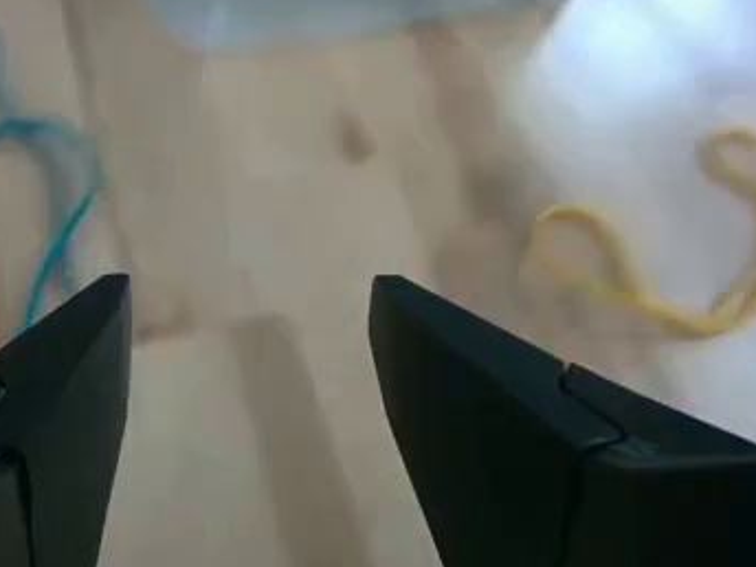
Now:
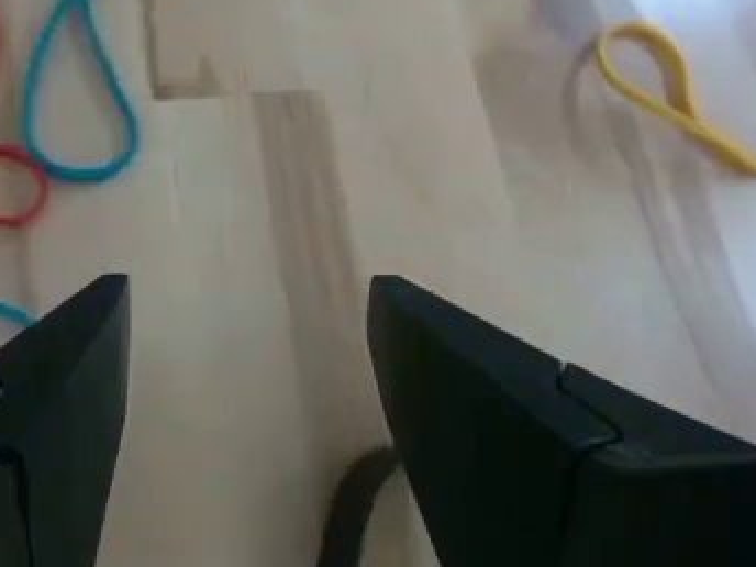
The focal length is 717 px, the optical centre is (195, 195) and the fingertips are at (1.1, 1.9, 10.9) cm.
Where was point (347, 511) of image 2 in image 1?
out of view
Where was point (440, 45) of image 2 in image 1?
[391, 248]
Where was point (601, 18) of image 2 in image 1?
[536, 208]
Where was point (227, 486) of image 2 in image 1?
out of view
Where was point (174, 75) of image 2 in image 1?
[151, 318]
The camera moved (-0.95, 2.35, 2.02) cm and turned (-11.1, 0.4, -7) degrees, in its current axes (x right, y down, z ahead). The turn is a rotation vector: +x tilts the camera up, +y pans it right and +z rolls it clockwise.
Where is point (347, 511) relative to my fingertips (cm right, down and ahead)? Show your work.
Match in image 1: out of view, so can't triangulate
Estimated depth ≈ 15.0 cm
Right of the camera = (x - centre x) · depth / focal length = (347 - 195) · 15.0 / 717 = 3.2 cm
Down from the camera = (y - centre y) · depth / focal length = (511 - 195) · 15.0 / 717 = 6.6 cm
Offset = (right, down, depth) - fingertips = (3.2, 6.6, 15.0) - (1.1, 1.9, 10.9) = (2.1, 4.7, 4.1) cm
Between the fingers? no
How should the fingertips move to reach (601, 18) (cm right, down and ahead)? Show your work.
Match in image 1: (536, 208)
Lens distortion: small
With the camera's turn undone = (536, 208) rotated by (11.1, -0.4, 7) degrees = (538, 110)
Parallax in y = 110 - 18 = 92 px
Pixels from centre = 110 - 195 = -85 px
Depth = (focal length · move down - pixels from centre · move ahead) / parallax = (717 · 2.35 - (-85) · 2.02) / 92 = (1684.95 - (-171.7)) / 92 = 1856.65 / 92 = 20.2 cm
Right of the camera = (x - centre x) · depth / focal length = (601 - 195) · 20.2 / 717 = 11.4 cm
Down from the camera = (y - centre y) · depth / focal length = (18 - 195) · 20.2 / 717 = -5.0 cm
Offset = (right, down, depth) - fingertips = (11.4, -5.0, 20.2) - (1.1, 1.9, 10.9) = (10.3, -6.9, 9.3) cm
Between the fingers? no
